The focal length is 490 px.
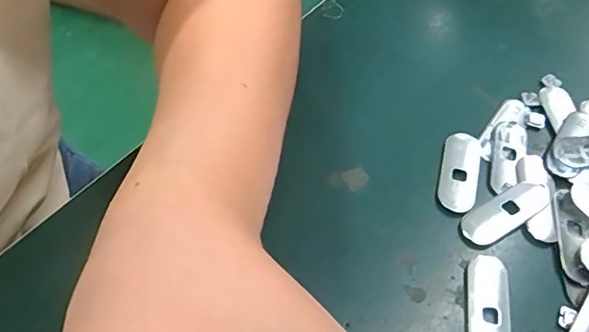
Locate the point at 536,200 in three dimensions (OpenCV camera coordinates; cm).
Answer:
(12.5, 1.8, 25.1)

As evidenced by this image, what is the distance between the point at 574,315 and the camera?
0.219m

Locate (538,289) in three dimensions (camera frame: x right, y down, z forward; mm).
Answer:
(117, 59, 232)

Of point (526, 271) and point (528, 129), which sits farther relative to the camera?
point (528, 129)

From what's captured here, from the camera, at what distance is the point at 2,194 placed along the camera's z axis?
235 mm

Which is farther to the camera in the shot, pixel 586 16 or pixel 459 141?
pixel 586 16

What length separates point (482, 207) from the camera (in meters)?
0.252

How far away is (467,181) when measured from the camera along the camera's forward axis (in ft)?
0.848

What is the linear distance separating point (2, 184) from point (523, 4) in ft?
1.141

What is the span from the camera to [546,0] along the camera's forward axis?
13.72 inches

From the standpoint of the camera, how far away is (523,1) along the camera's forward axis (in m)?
0.350

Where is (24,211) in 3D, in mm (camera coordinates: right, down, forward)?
(-160, 27, 287)

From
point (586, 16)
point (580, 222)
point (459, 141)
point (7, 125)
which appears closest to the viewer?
point (7, 125)

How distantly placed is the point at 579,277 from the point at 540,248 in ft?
0.067

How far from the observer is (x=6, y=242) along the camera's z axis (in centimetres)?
28.1

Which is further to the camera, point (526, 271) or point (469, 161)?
point (469, 161)

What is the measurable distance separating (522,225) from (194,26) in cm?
18.6

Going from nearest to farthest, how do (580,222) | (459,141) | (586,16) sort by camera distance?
(580,222)
(459,141)
(586,16)

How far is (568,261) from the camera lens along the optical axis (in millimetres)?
235

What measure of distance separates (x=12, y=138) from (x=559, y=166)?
0.276 metres

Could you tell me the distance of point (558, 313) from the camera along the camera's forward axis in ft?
0.732
